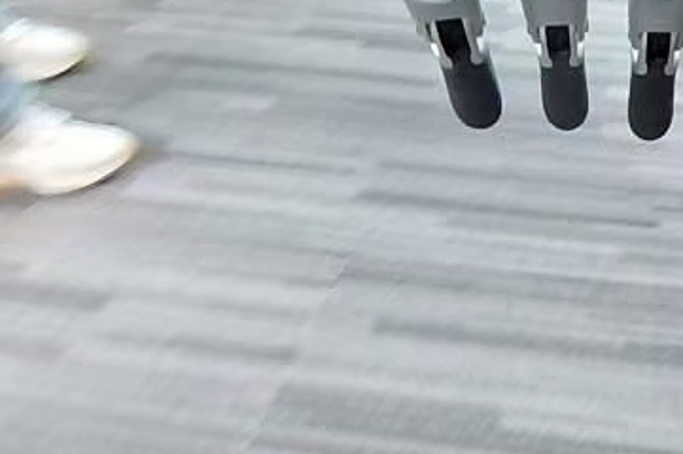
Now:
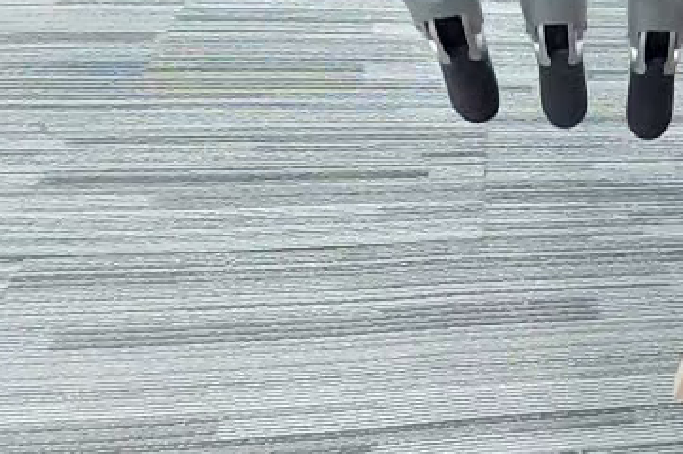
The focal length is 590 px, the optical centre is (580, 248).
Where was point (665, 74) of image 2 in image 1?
on the gripper
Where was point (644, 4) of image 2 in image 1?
on the gripper
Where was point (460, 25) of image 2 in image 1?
on the gripper
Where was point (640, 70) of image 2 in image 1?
on the gripper
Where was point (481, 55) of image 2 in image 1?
on the gripper
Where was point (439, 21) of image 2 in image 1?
on the gripper
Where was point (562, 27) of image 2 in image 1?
on the gripper
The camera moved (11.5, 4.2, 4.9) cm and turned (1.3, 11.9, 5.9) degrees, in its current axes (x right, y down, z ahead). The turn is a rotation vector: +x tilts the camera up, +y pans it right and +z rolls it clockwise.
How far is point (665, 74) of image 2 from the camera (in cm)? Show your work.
Same point in image 1: it moves with the camera, so can't triangulate
Depth by eye ≈ 16.9 cm
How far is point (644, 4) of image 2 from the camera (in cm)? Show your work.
Same point in image 1: it moves with the camera, so can't triangulate
Depth by eye ≈ 14.5 cm
